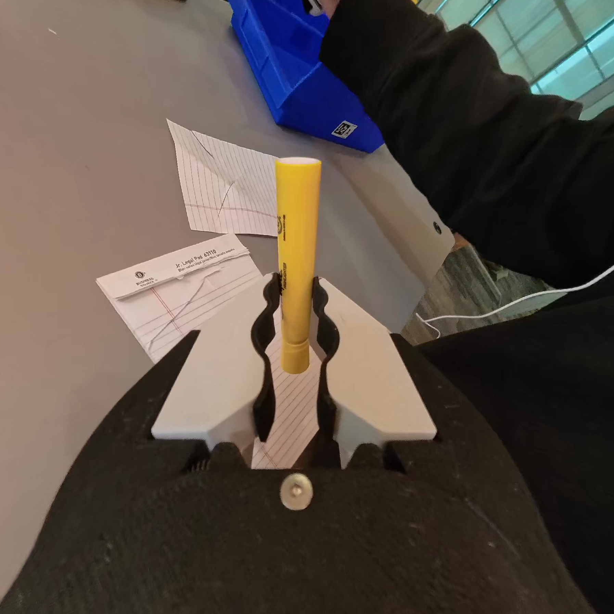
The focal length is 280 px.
Between point (38, 346) and point (214, 132), the one lying at greater depth is point (214, 132).
Point (205, 37) sits 36.5 centimeters from the camera.
Of point (110, 68) and point (220, 62), the one sitting further away is point (220, 62).
Point (585, 69) sits 434.2 centimeters from the camera.
Point (280, 146) lies at a distance from point (585, 69) of about 682.0 centimeters.
Point (280, 146) lies at roughly 38.6 centimeters from the camera.
The straight-line distance between point (214, 132) and point (38, 346) is 27.7 centimeters.
